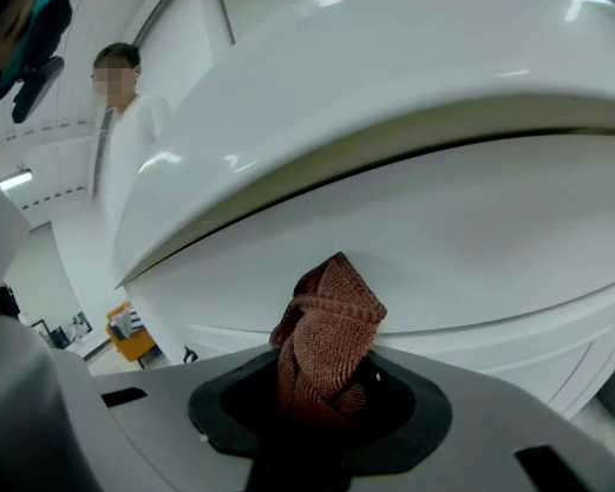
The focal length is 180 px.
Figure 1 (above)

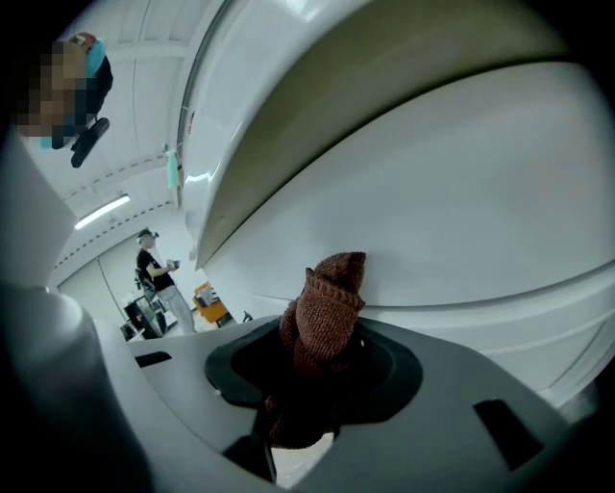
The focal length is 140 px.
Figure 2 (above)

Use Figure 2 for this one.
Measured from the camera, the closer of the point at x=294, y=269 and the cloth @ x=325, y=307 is the cloth @ x=325, y=307.
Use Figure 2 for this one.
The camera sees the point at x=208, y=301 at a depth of fifty-six inches.
